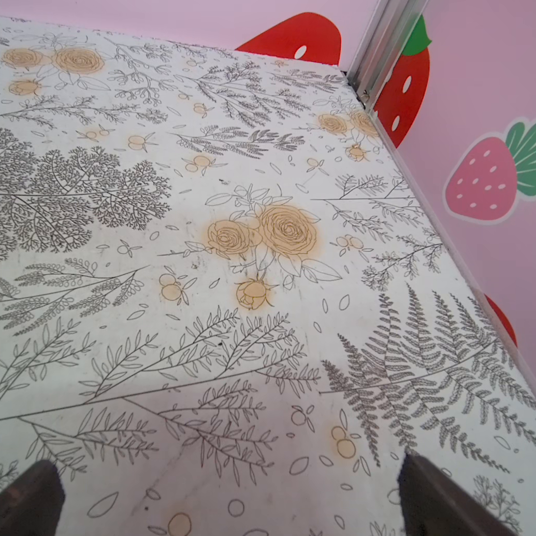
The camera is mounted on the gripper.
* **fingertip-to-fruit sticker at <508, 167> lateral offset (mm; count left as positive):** -230
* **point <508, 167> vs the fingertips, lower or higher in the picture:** higher
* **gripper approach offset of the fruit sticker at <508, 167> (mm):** 237
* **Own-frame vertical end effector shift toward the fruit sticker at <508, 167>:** up
